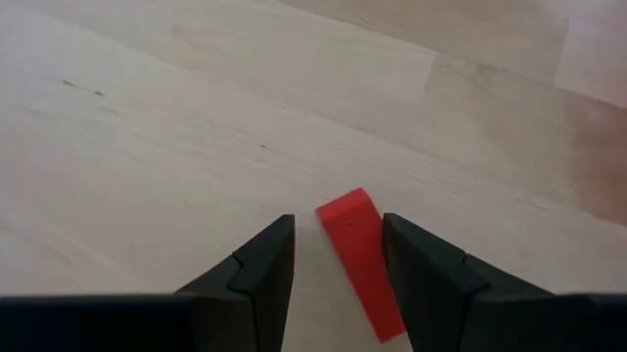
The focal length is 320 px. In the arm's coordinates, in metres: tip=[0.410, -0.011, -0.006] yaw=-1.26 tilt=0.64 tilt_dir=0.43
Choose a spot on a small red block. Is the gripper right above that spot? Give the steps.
Small red block: pixel (360, 259)
Spot straight below the gripper: (342, 230)
Error right in the image ~ 0.006 m
Error up in the image ~ -0.010 m
Image right, in the arm's axes = (cos(yaw), sin(yaw)) = (cos(-1.26), sin(-1.26)) = (0.306, -0.952)
Image up, in the arm's axes = (-sin(yaw), cos(yaw)) = (0.952, 0.306)
Move = error right * image right + error up * image up = 0.006 * (0.306, -0.952) + (-0.010) * (0.952, 0.306) = (-0.008, -0.009) m
Target = tip + move = (0.410, -0.011) + (-0.008, -0.009) = (0.402, -0.020) m
Length of the move = sqrt((-0.008)**2 + (-0.009)**2) = 0.012 m
Lined up (within 0.02 m)? 0.012 < 0.02, so yes
